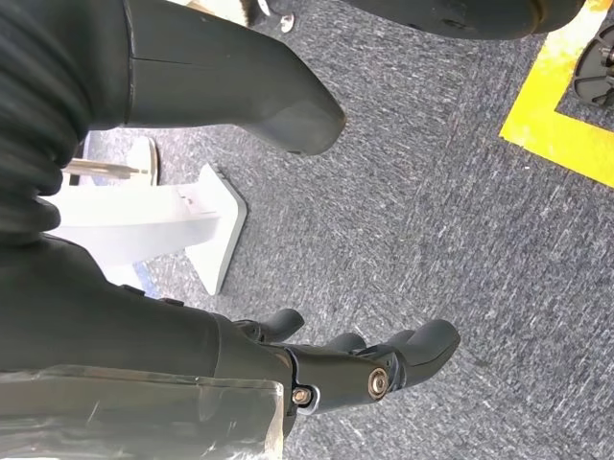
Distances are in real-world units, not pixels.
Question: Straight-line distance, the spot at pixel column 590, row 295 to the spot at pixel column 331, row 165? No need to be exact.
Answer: 56 centimetres.

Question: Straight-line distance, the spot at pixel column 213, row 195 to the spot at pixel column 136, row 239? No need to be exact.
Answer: 27 centimetres.

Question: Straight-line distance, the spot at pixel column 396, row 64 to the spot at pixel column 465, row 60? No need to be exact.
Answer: 15 centimetres.

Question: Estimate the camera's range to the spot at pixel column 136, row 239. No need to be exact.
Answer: 117 centimetres.

